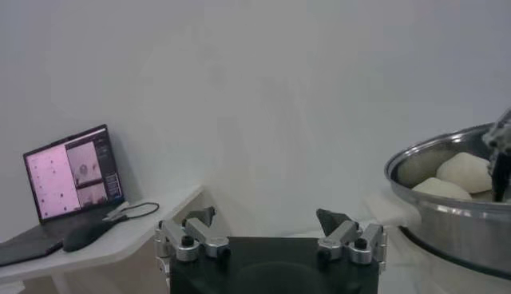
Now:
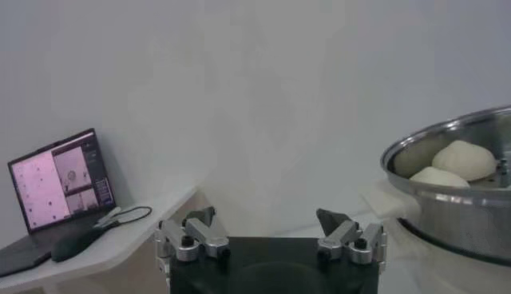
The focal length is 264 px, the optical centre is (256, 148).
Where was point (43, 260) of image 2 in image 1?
[55, 250]
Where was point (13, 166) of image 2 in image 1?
[28, 158]
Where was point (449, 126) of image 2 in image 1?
[454, 138]
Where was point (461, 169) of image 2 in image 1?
[464, 181]
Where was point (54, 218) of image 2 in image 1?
[65, 209]
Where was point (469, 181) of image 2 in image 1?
[471, 194]
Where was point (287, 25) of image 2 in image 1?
[299, 31]
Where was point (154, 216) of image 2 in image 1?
[161, 212]
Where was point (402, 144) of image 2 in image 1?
[407, 153]
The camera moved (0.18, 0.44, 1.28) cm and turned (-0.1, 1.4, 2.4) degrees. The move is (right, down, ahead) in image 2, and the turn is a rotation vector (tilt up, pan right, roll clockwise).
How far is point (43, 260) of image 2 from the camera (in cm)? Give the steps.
Match in image 1: (55, 250)
Lens distortion: small
Corrected for the turn = (55, 250) rotated by (0.1, -1.4, -2.4) degrees = (49, 260)
Shift in x = 49 - 43 = 6 px, too small to triangulate
Depth ≈ 53.5 cm
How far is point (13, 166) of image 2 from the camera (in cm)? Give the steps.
Match in image 1: (28, 158)
Lens distortion: small
Corrected for the turn = (28, 158) rotated by (0.1, -1.4, -2.4) degrees = (17, 168)
Shift in x = 17 - 13 = 4 px, too small to triangulate
Depth ≈ 83.9 cm
